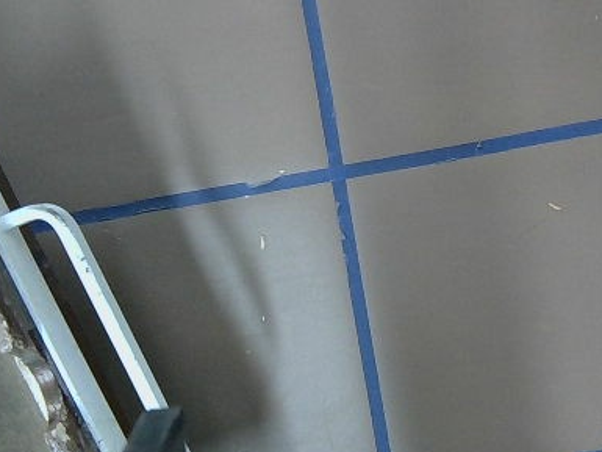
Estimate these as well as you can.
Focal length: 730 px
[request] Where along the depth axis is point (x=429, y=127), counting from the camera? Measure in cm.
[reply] 49.7 cm
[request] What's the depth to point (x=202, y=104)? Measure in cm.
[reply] 50.4 cm
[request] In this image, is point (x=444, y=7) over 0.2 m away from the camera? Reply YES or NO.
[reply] YES
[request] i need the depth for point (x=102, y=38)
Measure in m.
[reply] 0.504 m
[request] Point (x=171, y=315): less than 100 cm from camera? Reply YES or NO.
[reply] YES
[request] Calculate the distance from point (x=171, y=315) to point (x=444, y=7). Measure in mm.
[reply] 282 mm
